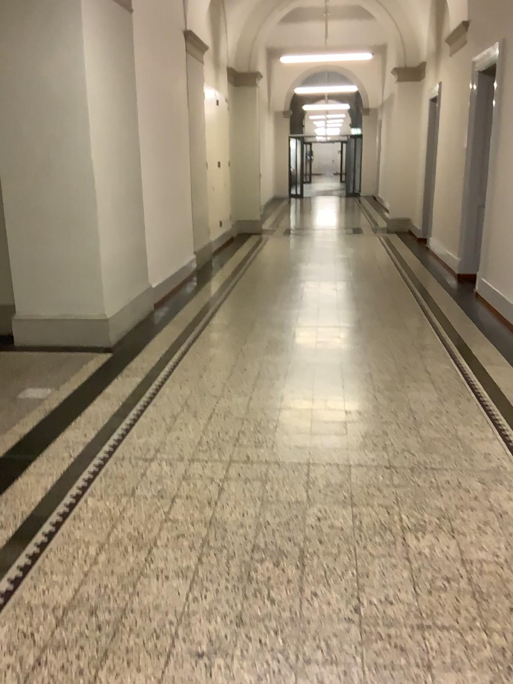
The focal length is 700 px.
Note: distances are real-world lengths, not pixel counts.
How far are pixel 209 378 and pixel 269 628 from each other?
106 inches

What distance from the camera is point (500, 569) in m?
2.60

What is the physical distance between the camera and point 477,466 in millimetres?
3438

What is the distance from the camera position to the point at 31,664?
213 centimetres

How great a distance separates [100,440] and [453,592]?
2.08 meters

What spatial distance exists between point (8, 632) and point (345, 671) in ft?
3.60

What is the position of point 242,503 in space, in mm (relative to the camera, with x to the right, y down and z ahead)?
(-61, 721, 3123)

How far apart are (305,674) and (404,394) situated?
2604 millimetres

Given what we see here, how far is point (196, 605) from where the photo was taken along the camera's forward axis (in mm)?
2414

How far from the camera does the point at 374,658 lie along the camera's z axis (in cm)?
215

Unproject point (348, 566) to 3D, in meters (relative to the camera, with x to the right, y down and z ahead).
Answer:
(0.35, 0.84, 2.63)

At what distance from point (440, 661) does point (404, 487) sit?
116 cm

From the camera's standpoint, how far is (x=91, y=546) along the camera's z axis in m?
2.79

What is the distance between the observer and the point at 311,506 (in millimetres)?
3084

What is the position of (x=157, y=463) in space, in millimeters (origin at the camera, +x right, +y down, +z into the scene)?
(-502, 615, 3530)

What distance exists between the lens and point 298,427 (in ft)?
13.1

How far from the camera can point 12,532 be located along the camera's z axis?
289cm
